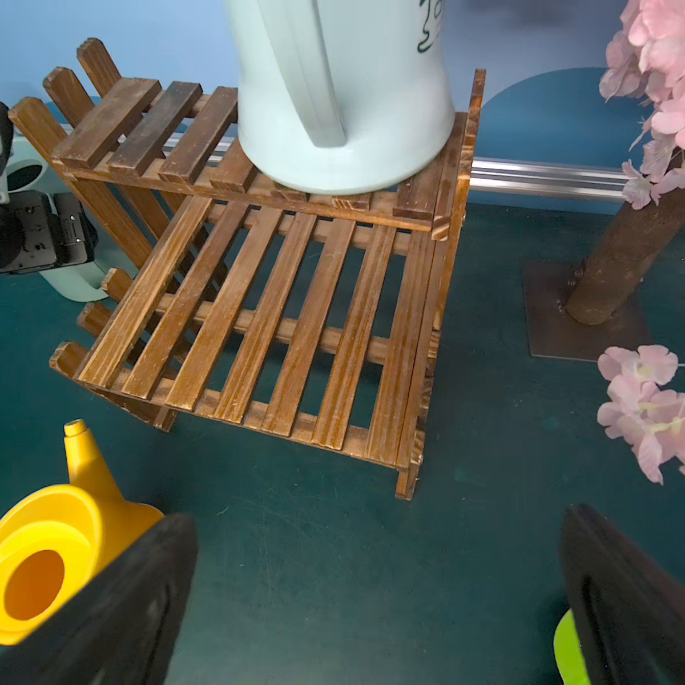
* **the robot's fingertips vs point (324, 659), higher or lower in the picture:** higher
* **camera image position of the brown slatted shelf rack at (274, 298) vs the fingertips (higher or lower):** higher
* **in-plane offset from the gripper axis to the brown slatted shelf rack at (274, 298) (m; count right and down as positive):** (-0.086, 0.052)
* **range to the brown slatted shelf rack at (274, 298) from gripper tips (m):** 0.288
